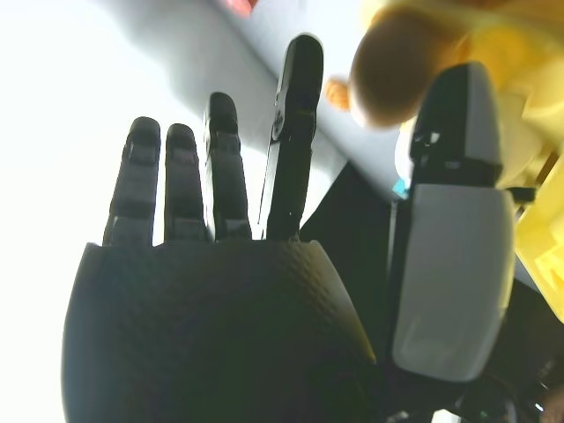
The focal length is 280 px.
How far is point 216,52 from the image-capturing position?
32.8cm

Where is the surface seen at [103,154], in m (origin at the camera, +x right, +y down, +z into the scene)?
(-0.207, -0.074, 0.313)

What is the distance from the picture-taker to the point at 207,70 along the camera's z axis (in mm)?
333

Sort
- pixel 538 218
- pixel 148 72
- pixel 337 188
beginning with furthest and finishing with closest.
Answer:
pixel 337 188, pixel 148 72, pixel 538 218

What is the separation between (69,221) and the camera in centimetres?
32.2

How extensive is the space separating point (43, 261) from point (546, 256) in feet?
1.69

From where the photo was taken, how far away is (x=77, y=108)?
27.6 centimetres

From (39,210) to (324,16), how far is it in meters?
0.34

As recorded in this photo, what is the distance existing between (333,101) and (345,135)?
0.489 feet

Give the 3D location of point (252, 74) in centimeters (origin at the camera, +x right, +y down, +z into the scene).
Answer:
(-4.3, -19.5, 37.2)

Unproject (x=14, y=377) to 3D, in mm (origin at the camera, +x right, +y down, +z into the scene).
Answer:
(-375, 220, 365)

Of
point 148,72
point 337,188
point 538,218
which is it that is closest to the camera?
point 538,218

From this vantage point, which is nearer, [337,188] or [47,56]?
[47,56]

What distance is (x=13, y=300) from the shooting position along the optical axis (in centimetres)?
32.2

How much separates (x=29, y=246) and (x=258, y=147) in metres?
0.32

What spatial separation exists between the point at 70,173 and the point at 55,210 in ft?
0.16

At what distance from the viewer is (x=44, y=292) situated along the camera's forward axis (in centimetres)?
33.9

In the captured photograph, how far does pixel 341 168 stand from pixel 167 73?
0.38m

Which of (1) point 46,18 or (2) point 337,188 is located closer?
(1) point 46,18

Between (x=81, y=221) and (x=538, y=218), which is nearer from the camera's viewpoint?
(x=538, y=218)

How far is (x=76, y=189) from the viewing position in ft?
1.02

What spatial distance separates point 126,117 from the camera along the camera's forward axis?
12.17 inches

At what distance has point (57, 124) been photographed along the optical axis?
0.27m
